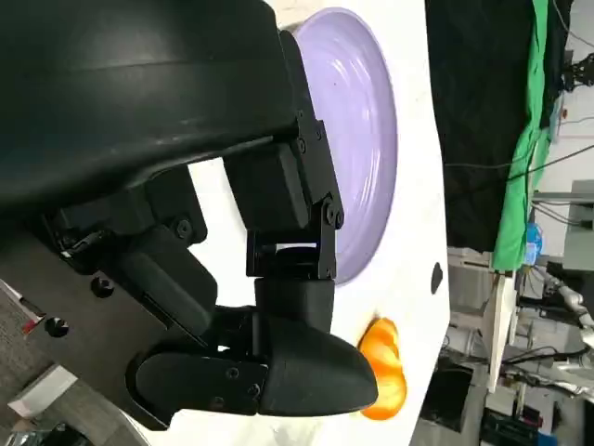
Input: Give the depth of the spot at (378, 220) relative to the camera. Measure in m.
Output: Around 0.361m
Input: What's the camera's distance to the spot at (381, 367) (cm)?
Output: Around 38.7cm
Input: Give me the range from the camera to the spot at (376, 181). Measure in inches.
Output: Around 14.3in
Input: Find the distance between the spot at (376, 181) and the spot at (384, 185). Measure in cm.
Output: Around 0.9cm
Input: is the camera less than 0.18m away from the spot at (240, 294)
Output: No
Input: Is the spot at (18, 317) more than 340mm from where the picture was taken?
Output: Yes
